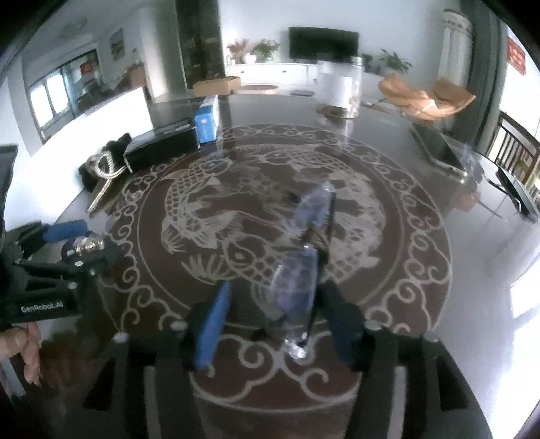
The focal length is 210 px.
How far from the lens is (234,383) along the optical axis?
91 mm

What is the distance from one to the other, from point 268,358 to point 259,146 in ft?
0.749

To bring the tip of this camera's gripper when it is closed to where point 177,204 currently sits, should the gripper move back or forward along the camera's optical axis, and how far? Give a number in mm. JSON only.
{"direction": "forward", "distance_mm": 53}

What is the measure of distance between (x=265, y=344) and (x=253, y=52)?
3.334 meters

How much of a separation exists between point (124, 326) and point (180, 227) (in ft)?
0.310

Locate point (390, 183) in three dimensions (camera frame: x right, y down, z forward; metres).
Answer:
(0.127, -0.050, 0.193)

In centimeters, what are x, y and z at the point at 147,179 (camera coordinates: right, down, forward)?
(-15.5, -6.2, 21.6)

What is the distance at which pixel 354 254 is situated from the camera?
14.2cm

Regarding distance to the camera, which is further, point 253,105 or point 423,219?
point 253,105

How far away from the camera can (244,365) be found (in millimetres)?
98

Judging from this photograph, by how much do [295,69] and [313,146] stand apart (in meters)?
2.738

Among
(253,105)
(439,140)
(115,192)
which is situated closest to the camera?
(115,192)

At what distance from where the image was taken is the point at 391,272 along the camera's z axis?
13.0 centimetres

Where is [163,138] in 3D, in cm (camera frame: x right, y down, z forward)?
(-13.6, -11.4, 21.4)

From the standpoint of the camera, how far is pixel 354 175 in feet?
0.663

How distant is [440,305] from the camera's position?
0.108 m

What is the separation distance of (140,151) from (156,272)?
6.60 inches

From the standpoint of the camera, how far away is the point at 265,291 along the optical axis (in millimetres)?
127

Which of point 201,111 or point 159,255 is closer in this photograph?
point 159,255

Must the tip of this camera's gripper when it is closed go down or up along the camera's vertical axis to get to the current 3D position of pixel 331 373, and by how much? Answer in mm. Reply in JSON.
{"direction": "down", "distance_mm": 44}

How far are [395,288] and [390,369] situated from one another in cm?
8.9

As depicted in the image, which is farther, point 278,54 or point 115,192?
point 278,54

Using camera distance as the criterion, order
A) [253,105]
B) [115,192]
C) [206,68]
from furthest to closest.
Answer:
[206,68], [253,105], [115,192]

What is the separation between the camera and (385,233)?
0.152m

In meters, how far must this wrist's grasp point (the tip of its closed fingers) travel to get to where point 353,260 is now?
0.059

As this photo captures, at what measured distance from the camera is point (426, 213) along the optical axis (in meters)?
0.165

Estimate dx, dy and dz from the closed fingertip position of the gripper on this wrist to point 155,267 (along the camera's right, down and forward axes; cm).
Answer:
(-9.1, -0.8, 1.0)
